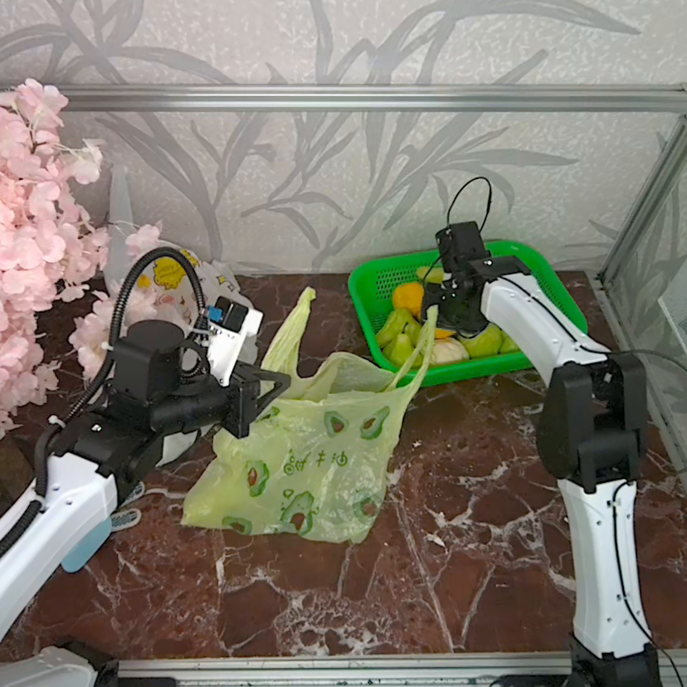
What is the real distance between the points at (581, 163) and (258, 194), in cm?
58.1
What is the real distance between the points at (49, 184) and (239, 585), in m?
0.587
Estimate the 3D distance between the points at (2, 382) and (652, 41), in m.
1.013
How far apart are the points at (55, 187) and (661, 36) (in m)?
0.896
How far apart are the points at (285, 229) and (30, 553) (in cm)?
83.2
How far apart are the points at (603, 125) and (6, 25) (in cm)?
95.5
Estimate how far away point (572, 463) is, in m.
0.622
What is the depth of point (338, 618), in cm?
82.3
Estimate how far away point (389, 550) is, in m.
0.883
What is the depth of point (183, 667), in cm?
79.8
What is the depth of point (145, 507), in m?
0.924
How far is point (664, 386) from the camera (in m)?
1.115
